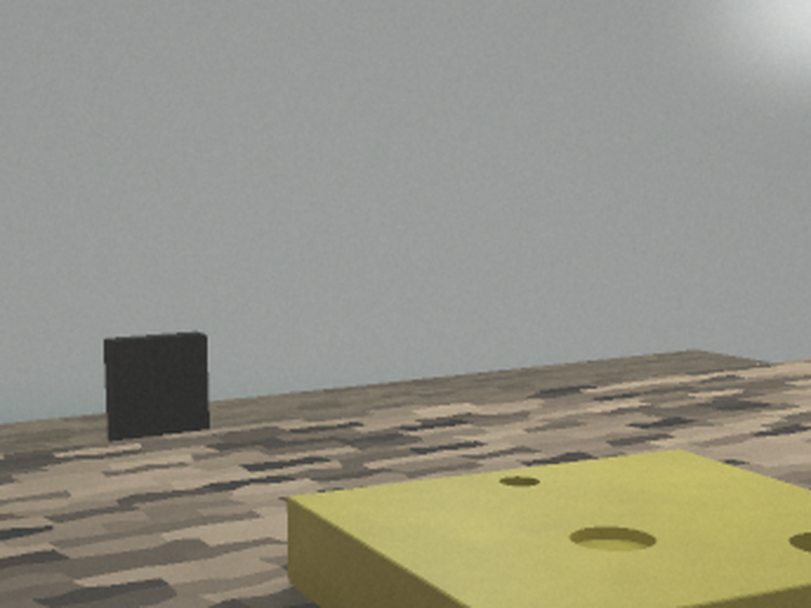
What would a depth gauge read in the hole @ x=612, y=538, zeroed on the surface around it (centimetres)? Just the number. 0.4
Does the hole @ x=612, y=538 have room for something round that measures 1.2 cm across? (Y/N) Y
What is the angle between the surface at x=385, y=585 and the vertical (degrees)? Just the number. 0
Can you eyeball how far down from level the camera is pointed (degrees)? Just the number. 6
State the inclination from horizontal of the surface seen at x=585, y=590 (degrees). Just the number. 0
